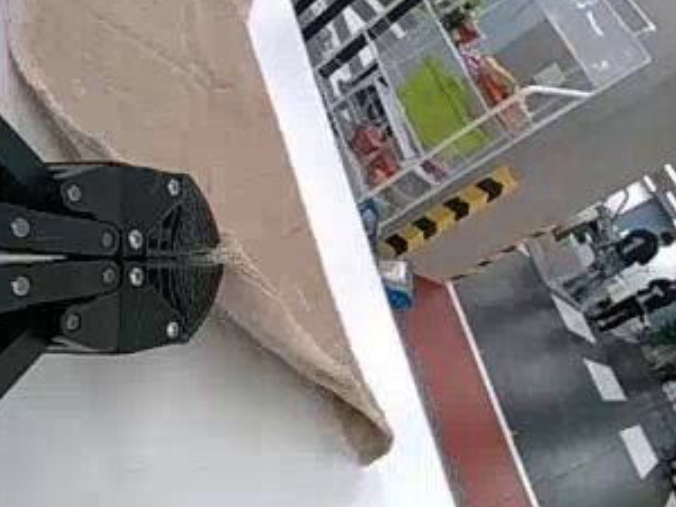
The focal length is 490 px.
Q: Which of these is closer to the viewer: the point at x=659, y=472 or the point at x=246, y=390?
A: The point at x=246, y=390
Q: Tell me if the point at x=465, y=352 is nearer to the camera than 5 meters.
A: Yes
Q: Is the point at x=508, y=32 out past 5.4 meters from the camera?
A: No
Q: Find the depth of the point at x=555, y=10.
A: 1.79 meters
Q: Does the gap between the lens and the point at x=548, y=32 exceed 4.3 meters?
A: No
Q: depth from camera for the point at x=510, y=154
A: 2.22 meters
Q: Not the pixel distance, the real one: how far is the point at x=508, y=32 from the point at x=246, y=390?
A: 2.58 meters
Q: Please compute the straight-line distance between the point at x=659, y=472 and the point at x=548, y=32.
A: 6.62 meters
